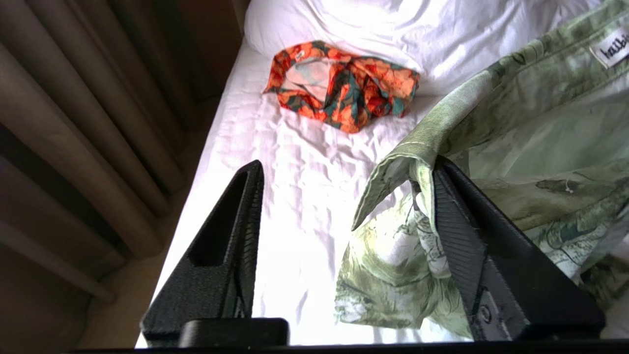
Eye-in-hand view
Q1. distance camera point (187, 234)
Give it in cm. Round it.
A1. 68

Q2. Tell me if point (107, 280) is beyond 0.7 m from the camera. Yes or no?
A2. yes

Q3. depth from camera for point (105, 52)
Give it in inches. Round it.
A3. 50

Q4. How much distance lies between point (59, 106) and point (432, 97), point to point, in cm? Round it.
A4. 115

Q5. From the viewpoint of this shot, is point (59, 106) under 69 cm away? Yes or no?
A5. no

